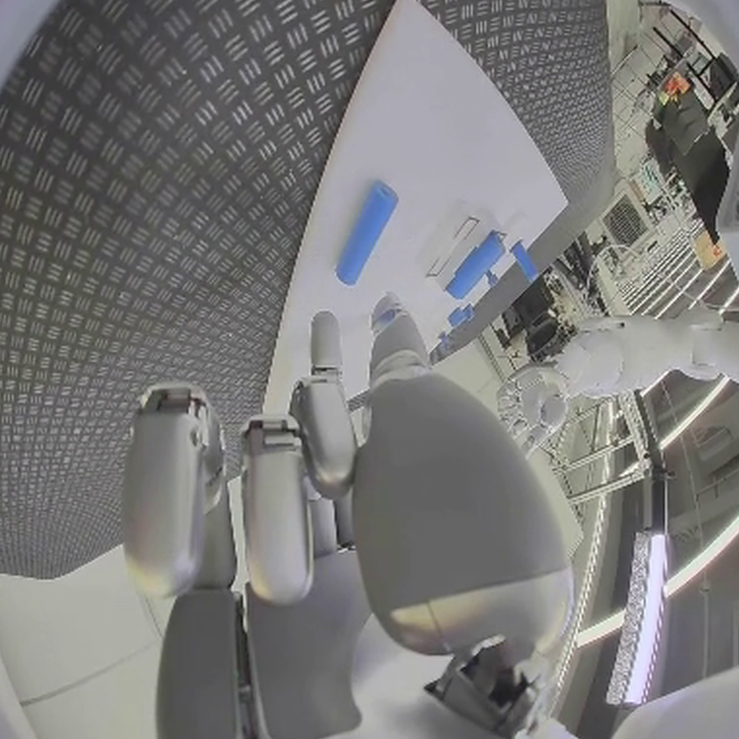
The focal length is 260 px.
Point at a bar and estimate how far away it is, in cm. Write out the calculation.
Pixel: (366, 232)
Edges: (340, 280), (388, 184)
Size in pixels = √((388 − 340)² + (280 − 184)²) = 107 px
Real size ≈ 5.0 cm
Distance = focal length × real size ÷ size in pixels = 260 × 5.0 ÷ 107 = 12.1 cm
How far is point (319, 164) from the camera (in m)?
0.097
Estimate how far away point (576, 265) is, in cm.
64.1
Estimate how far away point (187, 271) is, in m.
0.095
